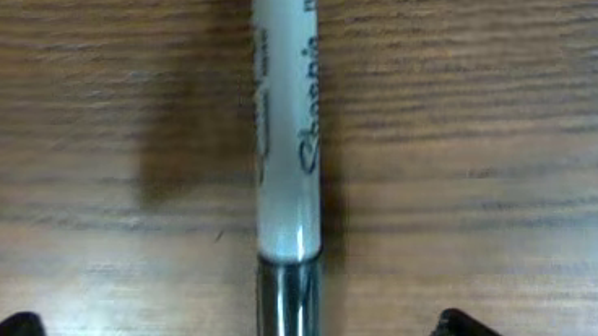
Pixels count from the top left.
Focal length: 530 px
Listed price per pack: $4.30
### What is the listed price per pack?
$4.30

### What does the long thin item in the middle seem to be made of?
Plastic

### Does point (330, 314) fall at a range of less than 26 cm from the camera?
Yes

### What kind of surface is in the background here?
Brown wood with visible grain

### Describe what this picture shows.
A Sharpie marker with a light grey body and a black end lies on a brown wood-grain surface, with dark gripper tips at the bottom corners.

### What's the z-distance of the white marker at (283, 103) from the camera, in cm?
9.4

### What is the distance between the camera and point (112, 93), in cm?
10.5

